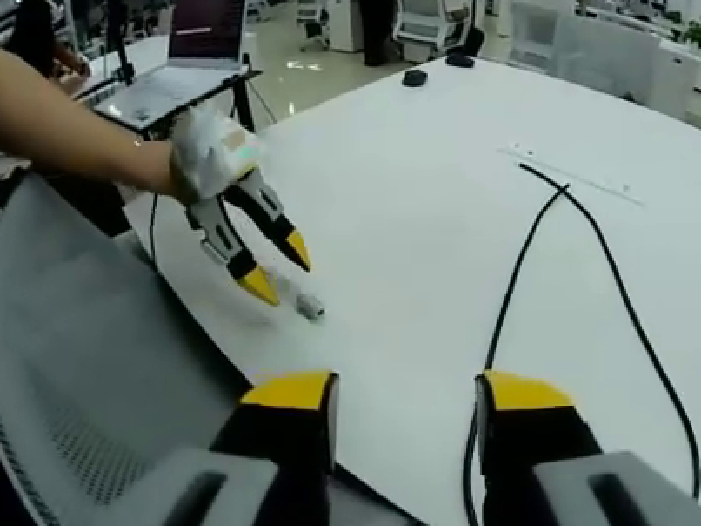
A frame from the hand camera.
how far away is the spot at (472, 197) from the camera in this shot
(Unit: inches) 20.4 in.
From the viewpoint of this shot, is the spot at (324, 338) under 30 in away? Yes.
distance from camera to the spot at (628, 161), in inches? 21.9 in.
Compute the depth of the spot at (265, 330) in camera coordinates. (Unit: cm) 39.3 cm.
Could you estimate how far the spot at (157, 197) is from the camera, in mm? 605 mm.
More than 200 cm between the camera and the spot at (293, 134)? No.
